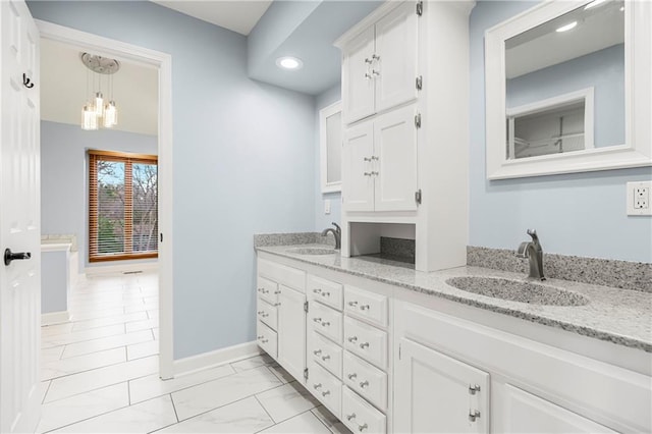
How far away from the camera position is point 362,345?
1.48 m

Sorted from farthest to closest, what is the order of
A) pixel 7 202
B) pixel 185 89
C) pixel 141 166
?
pixel 141 166 → pixel 185 89 → pixel 7 202

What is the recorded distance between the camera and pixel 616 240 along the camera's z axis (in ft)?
3.99

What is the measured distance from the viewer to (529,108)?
1478mm

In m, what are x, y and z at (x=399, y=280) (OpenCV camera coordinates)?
(0.32, 0.27, 1.32)

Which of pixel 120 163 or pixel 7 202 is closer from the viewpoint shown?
pixel 7 202

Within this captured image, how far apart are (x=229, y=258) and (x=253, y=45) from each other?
1745mm

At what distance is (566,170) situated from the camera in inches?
52.3

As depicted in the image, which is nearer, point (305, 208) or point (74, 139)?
point (305, 208)

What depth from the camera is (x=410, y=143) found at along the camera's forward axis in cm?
163

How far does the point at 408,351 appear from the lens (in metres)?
1.26

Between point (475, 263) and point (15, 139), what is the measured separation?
232 centimetres

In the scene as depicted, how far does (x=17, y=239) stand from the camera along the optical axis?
1421 millimetres

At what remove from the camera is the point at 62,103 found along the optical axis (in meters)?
4.38

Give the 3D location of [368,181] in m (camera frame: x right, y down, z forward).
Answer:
(0.26, -0.22, 1.89)

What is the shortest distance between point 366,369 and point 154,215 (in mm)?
6367

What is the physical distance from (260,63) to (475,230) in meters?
1.98

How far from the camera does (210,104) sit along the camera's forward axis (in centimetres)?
243

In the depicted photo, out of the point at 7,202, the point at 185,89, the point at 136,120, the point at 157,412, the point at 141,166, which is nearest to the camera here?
the point at 7,202

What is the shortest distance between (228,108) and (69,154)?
4655 millimetres

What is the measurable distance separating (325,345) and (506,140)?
4.77ft

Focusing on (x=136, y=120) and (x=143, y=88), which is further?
(x=136, y=120)

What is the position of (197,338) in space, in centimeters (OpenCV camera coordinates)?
(-99, 94, 236)
